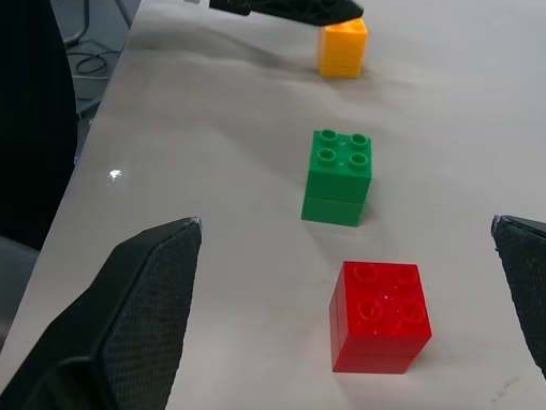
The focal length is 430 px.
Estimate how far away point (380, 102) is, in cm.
30.2
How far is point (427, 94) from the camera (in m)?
0.317
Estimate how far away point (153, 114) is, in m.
0.265
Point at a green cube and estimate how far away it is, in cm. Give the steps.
Position in the image: (339, 175)
Edges: (332, 223), (345, 135)
Apparent size = sqrt((345 - 332)**2 + (223 - 135)**2) = 89 px
Physical size ~ 4.6 cm
Depth = focal length * physical size / apparent size = 430 * 4.6 / 89 = 22.2 cm
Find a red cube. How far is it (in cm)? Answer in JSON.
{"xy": [380, 315], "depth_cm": 15.2}
